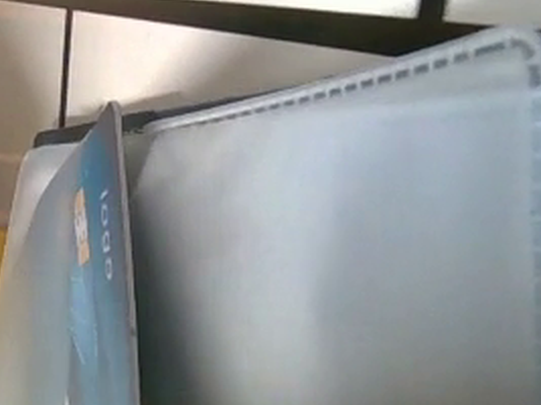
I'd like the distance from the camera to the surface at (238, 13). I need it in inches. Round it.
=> 4 inches
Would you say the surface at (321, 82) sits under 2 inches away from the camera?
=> no
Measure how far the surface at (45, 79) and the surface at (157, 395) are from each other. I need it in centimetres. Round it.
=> 9 centimetres
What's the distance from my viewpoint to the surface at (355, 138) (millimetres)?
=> 84 millimetres
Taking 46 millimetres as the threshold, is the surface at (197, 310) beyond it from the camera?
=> yes
